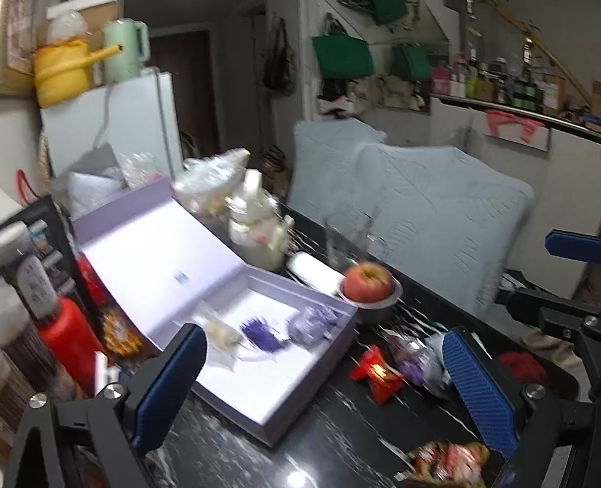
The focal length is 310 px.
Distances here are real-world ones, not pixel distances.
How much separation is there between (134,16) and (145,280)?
313.7 cm

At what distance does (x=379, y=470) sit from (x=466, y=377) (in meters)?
0.27

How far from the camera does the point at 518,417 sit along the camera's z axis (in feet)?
0.18

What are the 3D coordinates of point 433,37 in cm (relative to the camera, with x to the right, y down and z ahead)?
(124.4, -200.8, 224.3)

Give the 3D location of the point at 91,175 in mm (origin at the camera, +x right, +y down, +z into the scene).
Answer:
(-466, -147, 546)

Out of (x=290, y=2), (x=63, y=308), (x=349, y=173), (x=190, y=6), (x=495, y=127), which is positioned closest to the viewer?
(x=63, y=308)

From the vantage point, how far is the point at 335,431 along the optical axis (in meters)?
0.31

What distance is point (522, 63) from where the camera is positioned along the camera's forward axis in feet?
4.12

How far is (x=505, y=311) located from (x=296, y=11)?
2378mm

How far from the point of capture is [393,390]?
1.095 ft

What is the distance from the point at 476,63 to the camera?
1.45 m

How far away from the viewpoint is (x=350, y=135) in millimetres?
989

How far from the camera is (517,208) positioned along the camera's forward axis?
0.46 meters

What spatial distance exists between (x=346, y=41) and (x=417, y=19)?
3.541 feet

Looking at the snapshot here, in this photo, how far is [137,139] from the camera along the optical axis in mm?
946

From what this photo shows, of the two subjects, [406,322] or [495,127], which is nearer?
[406,322]

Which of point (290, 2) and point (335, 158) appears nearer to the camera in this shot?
point (335, 158)
